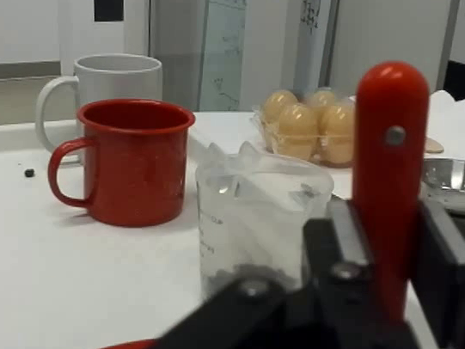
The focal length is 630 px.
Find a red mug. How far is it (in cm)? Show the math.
Location: (133, 138)
Opposite edges: (53, 151), (184, 169)
Span in the image = √((184 - 53)² + (169 - 151)²) = 132 px
Real span ≈ 9.6 cm
Depth = focal length × real span / span in the image = 630 × 9.6 / 132 = 45.8 cm
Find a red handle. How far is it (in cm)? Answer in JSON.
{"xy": [80, 143], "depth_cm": 46.2}
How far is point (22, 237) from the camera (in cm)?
45.1
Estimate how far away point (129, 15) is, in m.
2.083
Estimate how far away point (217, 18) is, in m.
1.826
